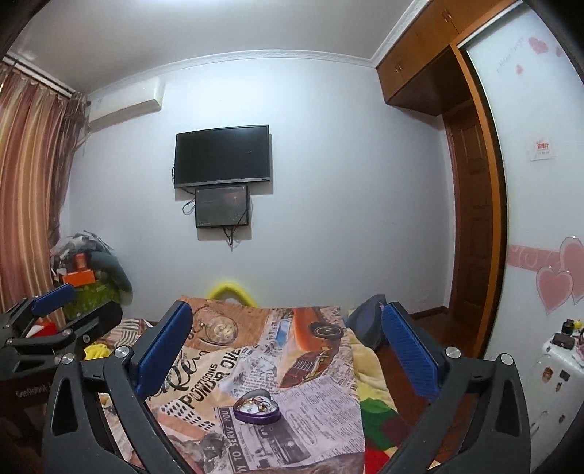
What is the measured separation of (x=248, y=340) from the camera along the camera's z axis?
79.3cm

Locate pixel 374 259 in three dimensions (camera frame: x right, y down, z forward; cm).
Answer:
(73.9, 15.2, 176.0)

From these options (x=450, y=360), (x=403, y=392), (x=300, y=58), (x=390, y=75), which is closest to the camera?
(x=450, y=360)

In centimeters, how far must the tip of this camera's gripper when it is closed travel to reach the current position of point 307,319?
89.5

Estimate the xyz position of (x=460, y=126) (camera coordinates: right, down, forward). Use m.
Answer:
(1.619, -1.060, 1.411)

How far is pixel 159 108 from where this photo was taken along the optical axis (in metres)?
1.499

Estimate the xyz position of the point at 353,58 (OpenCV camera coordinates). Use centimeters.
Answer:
(65.2, -173.2, 154.7)

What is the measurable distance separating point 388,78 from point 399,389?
2425 millimetres

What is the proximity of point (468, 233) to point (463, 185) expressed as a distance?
44.9 cm

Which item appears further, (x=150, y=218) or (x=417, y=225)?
(x=417, y=225)

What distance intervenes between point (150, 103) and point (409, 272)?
272.4 centimetres

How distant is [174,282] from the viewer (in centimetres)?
164.8

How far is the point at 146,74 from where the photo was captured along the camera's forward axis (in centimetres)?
144.0

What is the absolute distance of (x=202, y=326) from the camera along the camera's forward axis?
811 millimetres

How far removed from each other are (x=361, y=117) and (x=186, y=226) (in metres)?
1.703

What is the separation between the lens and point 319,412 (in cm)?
39.1

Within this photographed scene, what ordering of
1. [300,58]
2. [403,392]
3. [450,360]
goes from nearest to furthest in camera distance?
[450,360] < [403,392] < [300,58]

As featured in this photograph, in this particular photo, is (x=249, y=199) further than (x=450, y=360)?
Yes

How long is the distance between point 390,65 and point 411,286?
6.635ft

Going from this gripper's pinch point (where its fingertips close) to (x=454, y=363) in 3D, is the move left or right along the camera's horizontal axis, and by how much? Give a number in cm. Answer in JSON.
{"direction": "right", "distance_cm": 6.5}

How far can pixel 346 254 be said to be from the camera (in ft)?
5.691

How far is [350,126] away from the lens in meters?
1.652

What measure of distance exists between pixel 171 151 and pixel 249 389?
1.759 meters

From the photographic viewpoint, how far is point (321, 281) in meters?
1.735

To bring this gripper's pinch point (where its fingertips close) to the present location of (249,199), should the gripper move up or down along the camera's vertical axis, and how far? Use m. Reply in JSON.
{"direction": "up", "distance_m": 0.331}

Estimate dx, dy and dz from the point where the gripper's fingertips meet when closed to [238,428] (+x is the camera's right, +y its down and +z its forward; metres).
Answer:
(-0.100, 0.361, 0.218)
